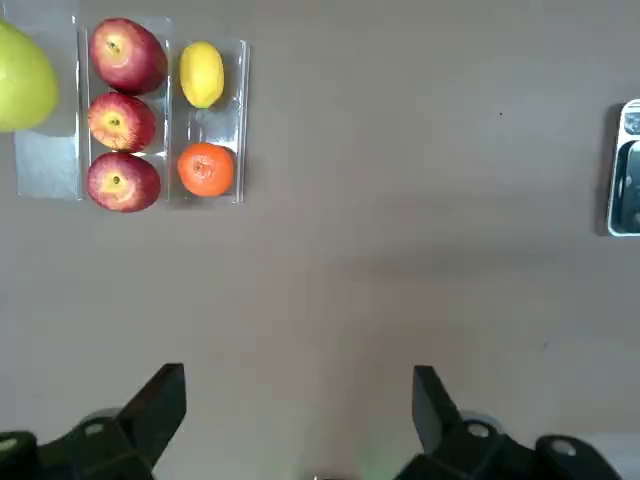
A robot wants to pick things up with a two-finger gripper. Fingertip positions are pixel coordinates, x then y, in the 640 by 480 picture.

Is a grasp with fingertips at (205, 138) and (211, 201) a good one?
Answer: Yes

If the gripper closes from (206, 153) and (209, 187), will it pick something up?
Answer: No

